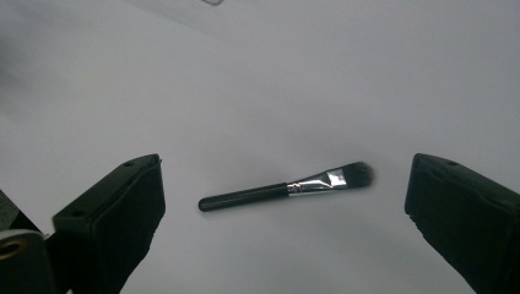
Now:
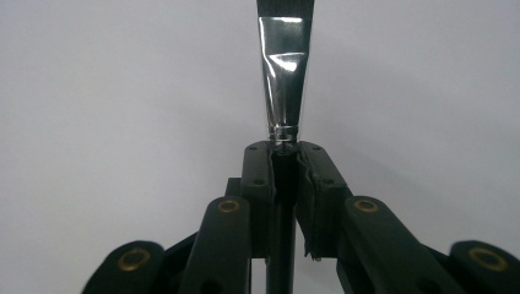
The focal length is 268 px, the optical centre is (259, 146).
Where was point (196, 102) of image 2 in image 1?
[222, 109]
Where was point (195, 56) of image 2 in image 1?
[223, 79]
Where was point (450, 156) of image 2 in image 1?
[403, 147]
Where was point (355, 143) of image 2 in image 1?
[331, 138]
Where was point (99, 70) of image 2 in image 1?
[159, 88]
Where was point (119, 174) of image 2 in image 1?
[165, 155]
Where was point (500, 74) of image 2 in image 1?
[440, 91]
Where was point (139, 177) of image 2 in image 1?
[178, 157]
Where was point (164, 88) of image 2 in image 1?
[201, 100]
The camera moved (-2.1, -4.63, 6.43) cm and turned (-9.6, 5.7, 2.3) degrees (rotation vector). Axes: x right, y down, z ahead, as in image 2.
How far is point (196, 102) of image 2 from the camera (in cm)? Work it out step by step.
In image 1: (222, 109)
Lens distortion: small
Corrected for the turn = (222, 109) rotated by (9.6, -5.7, -2.3) degrees = (190, 63)
Disparity in y = 63 − 102 = -39 px
Pixels from centre = 63 − 146 = -83 px
Depth = (focal length × move down − pixels from centre × move ahead) ÷ disparity = (268 × (-4.63) − (-83) × 6.43) ÷ (-39) = (-1240.84 − (-533.69)) ÷ (-39) = -707.15 ÷ (-39) = 18.1 cm
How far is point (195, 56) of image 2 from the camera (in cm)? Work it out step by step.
In image 1: (223, 79)
Lens distortion: small
Corrected for the turn = (223, 79) rotated by (9.6, -5.7, -2.3) degrees = (188, 29)
Disparity in y = 29 − 56 = -27 px
Pixels from centre = 29 − 146 = -117 px
Depth = (focal length × move down − pixels from centre × move ahead) ÷ disparity = (268 × (-4.63) − (-117) × 6.43) ÷ (-27) = (-1240.84 − (-752.31)) ÷ (-27) = -488.53 ÷ (-27) = 18.1 cm
